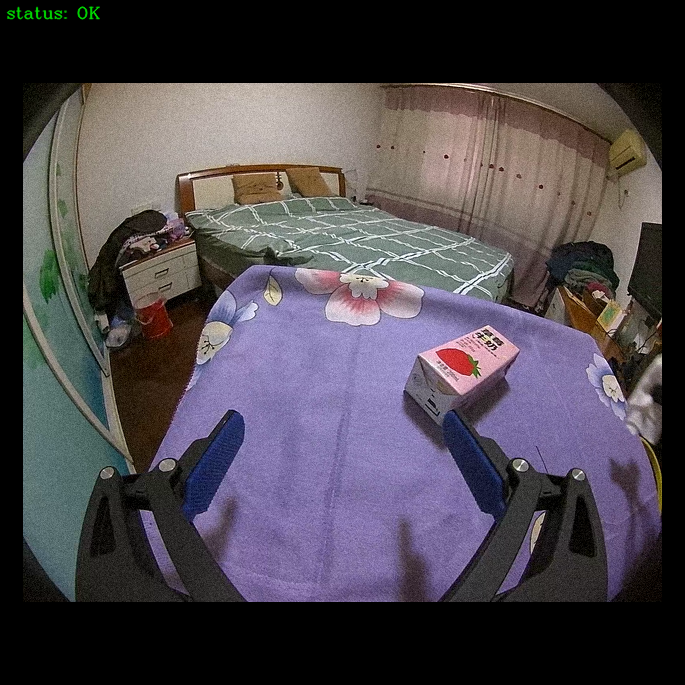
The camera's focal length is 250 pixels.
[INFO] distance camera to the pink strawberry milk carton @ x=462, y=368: 17.3 cm.
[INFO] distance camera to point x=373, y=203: 301.4 cm.
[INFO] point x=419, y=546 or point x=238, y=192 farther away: Point x=238, y=192.
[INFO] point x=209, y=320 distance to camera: 28.4 cm.
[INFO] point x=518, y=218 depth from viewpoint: 192.3 cm.
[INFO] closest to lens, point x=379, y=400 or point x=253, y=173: Point x=379, y=400.
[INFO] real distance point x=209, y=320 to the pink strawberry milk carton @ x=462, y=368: 29.0 cm.
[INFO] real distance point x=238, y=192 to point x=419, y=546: 230.7 cm.
